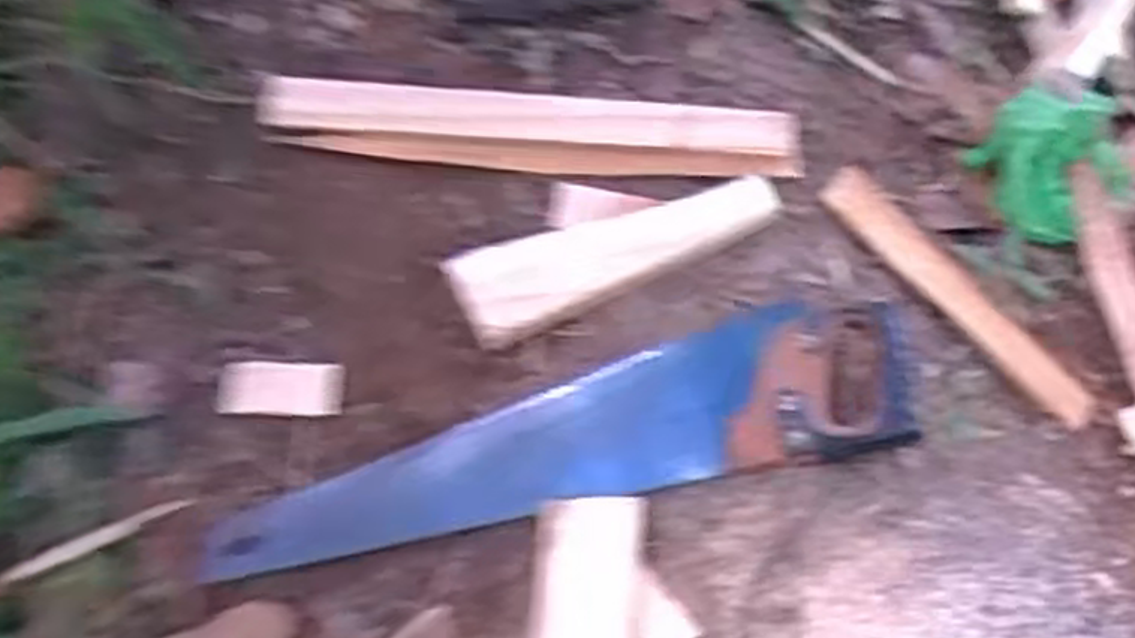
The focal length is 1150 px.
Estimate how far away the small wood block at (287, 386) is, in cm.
82.7
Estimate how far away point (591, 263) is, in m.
0.851
